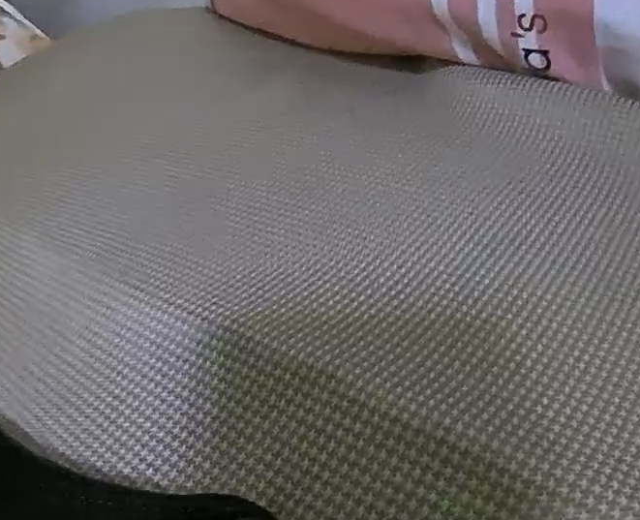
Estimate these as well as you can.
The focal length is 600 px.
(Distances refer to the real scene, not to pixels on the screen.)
From the spot at pixel 262,271 to the spot at pixel 37,366 it is 8 cm.
Measured from the camera, the spot at pixel 82,23 is 85 cm away.
From where the picture was taken, the spot at pixel 37,366 is about 18 cm away.
